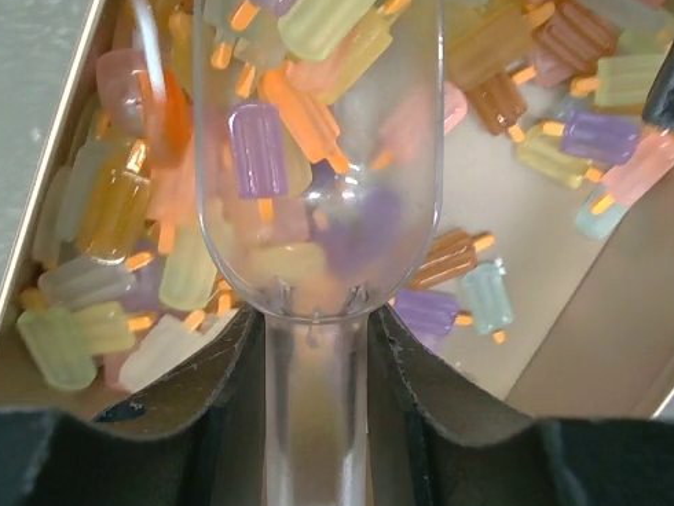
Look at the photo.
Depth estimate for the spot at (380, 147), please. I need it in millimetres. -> 135 mm
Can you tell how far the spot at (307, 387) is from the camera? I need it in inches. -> 4.9 in
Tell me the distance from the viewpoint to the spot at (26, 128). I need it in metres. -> 0.152 m
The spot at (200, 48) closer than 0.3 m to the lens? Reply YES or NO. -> YES
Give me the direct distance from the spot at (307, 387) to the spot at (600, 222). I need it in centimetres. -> 13.4 cm
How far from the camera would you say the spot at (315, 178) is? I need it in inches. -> 5.2 in
